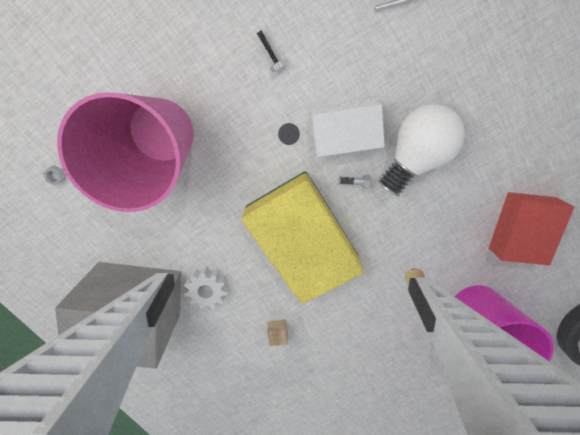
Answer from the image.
Q1. Roughly how far is point (245,337) from point (15,358) in the actual scene, in m? Answer in a sentence.
A1. The Euclidean distance from point (245,337) to point (15,358) measures 1.204 m.

Q2. What's the front-to-back distance from the coin at pixel (288,134) to the gear at pixel (204,294), relative to the camera, in m? Answer in a sentence.
A2. Along the optical axis, the gear at pixel (204,294) lies beyond the coin at pixel (288,134) by 0.061 m.

Q3. Between the box at pixel (348,128) and point (245,337), what's closest to the camera? Answer in a sentence.
A3. Between point (245,337) and the box at pixel (348,128), the nearer to the camera turns out to be the box at pixel (348,128).

